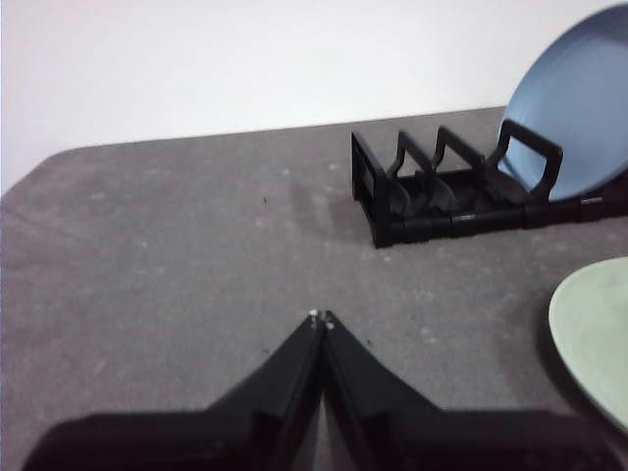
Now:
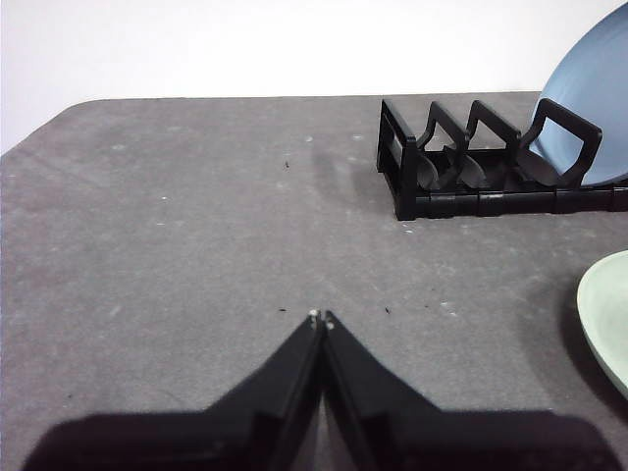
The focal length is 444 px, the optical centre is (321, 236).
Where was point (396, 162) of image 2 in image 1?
[369, 193]
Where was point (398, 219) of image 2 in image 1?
[376, 247]
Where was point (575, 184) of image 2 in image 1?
[543, 200]
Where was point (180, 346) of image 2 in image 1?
[165, 398]
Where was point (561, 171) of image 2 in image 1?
[529, 187]
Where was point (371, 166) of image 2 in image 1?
[347, 195]
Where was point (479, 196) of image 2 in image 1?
[451, 219]
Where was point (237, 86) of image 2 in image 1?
[213, 125]
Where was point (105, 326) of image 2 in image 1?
[90, 383]
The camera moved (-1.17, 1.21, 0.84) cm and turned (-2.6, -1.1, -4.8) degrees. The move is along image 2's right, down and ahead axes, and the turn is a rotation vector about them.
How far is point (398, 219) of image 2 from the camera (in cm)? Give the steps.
Same point in image 1: (376, 247)
Lens distortion: small
With the camera's turn undone = (376, 247) rotated by (2.6, 1.1, 4.8) degrees = (384, 232)
Disparity in x = 384 - 398 = -14 px
Pixels from centre = 384 - 321 = 63 px
Depth = (focal length * move right - pixels from centre * move ahead) / disparity = (444 * (-1.17) - 63 * 0.84) / (-14) = (-519.48 - 52.92) / (-14) = -572.4 / (-14) = 40.9 cm
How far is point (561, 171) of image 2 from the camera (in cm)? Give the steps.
Same point in image 1: (529, 187)
Lens distortion: small
With the camera's turn undone = (529, 187) rotated by (2.6, 1.1, 4.8) degrees = (545, 184)
Disparity in x = 545 - 561 = -16 px
Pixels from centre = 545 - 321 = 224 px
Depth = (focal length * move right - pixels from centre * move ahead) / disparity = (444 * (-1.17) - 224 * 0.84) / (-16) = (-519.48 - 188.16) / (-16) = -707.64 / (-16) = 44.2 cm
